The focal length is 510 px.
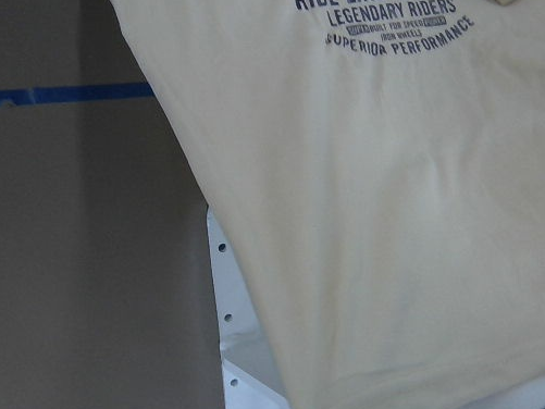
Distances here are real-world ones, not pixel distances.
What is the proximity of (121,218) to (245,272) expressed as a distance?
155 millimetres

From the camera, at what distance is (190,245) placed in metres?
0.380

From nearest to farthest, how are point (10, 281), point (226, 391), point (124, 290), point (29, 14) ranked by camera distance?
point (29, 14), point (10, 281), point (124, 290), point (226, 391)

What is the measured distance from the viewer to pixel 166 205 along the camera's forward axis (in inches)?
14.46

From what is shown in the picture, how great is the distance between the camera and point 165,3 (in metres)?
0.321

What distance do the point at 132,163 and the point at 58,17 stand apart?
104mm

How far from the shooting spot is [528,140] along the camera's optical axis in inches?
14.75

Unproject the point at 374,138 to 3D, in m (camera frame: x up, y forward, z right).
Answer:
(0.044, 0.342, 0.069)

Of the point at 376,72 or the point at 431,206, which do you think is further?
the point at 376,72

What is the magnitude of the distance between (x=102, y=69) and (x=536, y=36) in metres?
0.338

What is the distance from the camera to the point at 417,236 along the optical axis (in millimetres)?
315

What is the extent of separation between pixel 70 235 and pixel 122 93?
4.11 inches

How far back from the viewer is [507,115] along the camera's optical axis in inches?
15.07

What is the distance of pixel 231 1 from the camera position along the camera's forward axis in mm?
337

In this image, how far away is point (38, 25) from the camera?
318 millimetres

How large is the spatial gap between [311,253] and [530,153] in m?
0.203

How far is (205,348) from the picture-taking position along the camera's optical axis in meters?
0.401

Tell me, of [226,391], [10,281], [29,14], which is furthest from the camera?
[226,391]

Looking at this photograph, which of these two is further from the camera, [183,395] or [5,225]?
[183,395]

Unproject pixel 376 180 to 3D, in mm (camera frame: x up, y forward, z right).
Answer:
(16, 324, 67)

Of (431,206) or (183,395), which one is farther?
(183,395)

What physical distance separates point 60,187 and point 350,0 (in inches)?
9.59

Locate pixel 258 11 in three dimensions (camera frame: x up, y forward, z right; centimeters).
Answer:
(13.1, 34.3, -1.0)
